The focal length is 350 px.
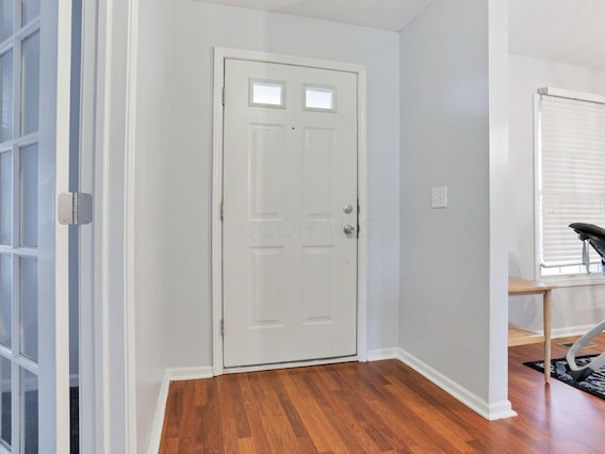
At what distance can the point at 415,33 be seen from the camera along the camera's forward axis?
7.89ft

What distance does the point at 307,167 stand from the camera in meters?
2.41

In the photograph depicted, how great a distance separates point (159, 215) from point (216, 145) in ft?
2.10

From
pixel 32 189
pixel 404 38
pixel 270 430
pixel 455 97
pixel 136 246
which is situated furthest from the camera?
pixel 404 38

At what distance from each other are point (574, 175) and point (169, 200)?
340 cm

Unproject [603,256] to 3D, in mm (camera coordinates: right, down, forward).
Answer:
(1766, 172, 2023)

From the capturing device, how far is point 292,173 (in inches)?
94.2

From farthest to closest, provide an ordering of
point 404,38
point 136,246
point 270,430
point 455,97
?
point 404,38 > point 455,97 > point 270,430 > point 136,246

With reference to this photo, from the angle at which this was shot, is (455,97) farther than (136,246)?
Yes

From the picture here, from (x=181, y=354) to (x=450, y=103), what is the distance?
2279mm

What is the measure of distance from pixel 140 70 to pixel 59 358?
3.21 ft

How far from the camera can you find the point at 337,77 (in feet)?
8.10

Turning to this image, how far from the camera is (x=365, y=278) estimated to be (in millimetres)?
2498

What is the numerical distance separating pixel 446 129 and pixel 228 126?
138 cm

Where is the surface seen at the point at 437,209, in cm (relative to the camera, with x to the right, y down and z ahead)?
(85, -11, 220)

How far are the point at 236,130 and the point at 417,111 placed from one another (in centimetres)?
124

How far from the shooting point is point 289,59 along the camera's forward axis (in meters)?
2.38

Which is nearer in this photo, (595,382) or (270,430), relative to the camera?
(270,430)

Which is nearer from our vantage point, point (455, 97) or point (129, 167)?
point (129, 167)

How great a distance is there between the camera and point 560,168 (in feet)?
9.97

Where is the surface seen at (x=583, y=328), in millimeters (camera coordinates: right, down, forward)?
(2549, 924, 3132)

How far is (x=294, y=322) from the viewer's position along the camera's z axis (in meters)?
2.41

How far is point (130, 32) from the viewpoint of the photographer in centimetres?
109
